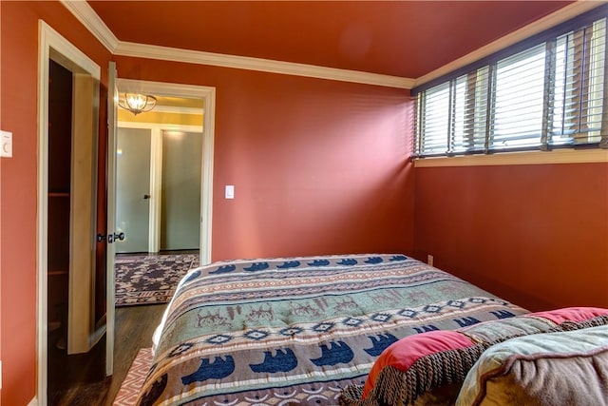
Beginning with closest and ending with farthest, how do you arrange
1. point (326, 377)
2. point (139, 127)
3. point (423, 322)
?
point (326, 377)
point (423, 322)
point (139, 127)

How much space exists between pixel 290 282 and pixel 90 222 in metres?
1.69

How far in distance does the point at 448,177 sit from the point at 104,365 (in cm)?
314

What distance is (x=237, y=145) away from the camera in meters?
2.94

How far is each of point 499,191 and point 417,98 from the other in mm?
1405

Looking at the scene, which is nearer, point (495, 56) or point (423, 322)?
point (423, 322)

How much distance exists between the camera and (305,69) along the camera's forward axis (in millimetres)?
3023

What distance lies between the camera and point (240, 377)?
39.3 inches

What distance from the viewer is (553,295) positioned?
2.07 metres

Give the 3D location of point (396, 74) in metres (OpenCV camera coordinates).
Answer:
(0.92, -1.27, 3.21)

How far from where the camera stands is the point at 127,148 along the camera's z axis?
5.33 meters

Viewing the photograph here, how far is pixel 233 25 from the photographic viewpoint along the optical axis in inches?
89.4

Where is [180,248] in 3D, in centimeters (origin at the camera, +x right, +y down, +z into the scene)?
(-217, 80, 569)

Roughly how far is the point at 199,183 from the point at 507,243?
480cm

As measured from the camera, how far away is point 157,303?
3.36m

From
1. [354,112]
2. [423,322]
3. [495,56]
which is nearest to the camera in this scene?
[423,322]

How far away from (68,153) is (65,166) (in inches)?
4.1

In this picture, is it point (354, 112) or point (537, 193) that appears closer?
point (537, 193)

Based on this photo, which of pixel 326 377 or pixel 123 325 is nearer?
pixel 326 377

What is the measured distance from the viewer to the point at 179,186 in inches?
222

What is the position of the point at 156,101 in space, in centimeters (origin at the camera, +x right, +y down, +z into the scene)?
(-200, -137, 439)

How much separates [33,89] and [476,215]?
3034 mm

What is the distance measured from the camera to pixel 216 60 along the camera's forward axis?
2.82m
